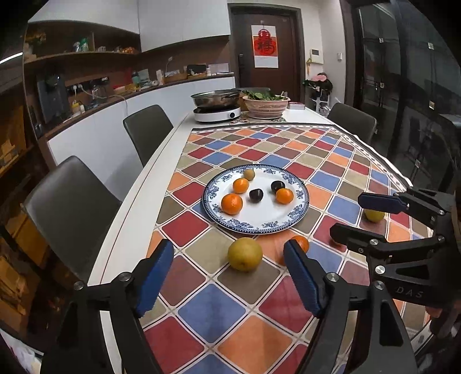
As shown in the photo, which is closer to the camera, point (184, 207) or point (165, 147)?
point (184, 207)

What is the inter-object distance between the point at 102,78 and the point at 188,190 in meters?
1.75

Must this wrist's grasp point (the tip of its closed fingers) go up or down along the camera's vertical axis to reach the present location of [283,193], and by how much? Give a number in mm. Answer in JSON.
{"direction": "up", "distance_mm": 38}

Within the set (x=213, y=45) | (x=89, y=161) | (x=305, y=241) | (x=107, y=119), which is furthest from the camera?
(x=213, y=45)

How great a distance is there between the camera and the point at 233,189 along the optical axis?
1.284 feet

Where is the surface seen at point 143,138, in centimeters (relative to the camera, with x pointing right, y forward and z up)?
(-43.5, 79.8, 29.0)

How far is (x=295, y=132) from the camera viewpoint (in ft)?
2.18

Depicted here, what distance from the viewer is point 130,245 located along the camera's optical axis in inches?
11.43

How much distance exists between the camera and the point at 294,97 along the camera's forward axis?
216.7 centimetres

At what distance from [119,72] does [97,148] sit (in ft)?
4.46

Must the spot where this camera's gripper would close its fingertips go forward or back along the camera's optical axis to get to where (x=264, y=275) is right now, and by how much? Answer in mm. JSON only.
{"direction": "forward", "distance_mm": 103}

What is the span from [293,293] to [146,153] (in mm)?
851

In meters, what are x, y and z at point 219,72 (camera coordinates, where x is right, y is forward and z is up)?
(-0.108, 1.776, 1.501)

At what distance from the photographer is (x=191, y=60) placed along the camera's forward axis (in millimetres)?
1671

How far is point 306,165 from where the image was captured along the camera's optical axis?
455 mm

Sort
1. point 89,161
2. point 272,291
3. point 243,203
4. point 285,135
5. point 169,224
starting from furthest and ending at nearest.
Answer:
point 89,161 > point 285,135 > point 243,203 > point 169,224 > point 272,291

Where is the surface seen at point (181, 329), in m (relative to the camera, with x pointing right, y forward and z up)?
(-0.061, 0.175, -0.174)

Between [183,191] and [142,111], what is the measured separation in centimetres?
72.7

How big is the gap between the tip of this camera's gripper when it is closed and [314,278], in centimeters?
7.2

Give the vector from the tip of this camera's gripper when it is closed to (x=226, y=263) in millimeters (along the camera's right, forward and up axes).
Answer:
(-3, 127, -68)

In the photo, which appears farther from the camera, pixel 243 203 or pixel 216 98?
pixel 216 98

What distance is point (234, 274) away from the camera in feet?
0.79

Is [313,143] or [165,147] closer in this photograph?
[313,143]

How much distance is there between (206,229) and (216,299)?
0.13 m

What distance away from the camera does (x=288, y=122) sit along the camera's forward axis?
0.78 m

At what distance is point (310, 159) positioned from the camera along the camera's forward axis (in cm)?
47.9

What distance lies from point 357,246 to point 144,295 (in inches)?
5.74
